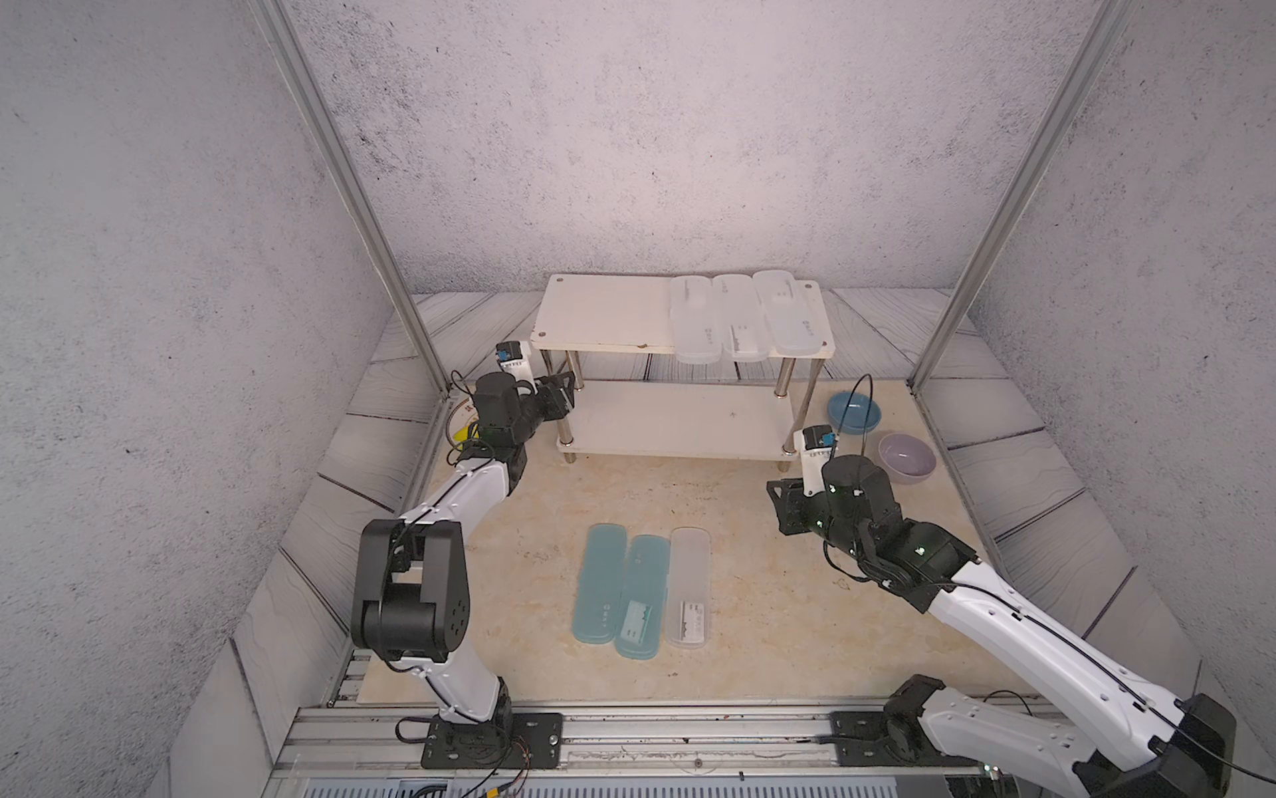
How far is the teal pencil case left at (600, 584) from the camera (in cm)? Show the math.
Opposite edges: (593, 644), (608, 523)
Physical size ≈ 22.1 cm
Size in the image = √((608 - 593)² + (644 - 523)²) = 122 px
Focal length ≈ 500 px
Distance = focal length · physical size / size in the image = 500 · 22.1 / 122 = 90.6 cm
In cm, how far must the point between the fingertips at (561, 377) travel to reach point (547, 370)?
4.1
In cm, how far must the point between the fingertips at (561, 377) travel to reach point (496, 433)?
22.4
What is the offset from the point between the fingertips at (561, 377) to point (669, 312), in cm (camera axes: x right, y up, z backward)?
19.5, 10.5, 6.2
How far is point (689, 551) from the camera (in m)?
0.94
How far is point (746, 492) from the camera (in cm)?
103.7
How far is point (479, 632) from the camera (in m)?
0.86
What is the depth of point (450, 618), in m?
0.48
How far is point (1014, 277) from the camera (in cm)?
94.8
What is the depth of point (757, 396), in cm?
113.1
